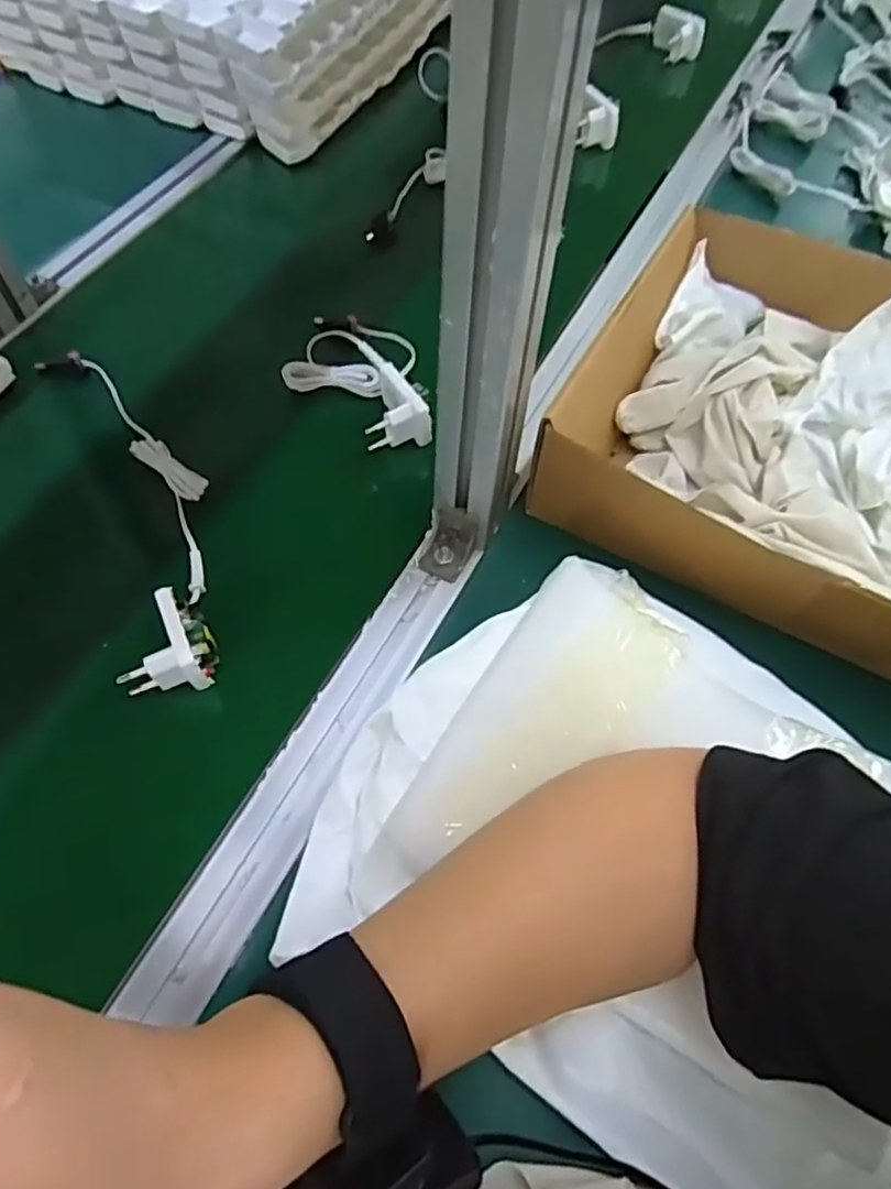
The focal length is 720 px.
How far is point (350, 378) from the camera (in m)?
0.543
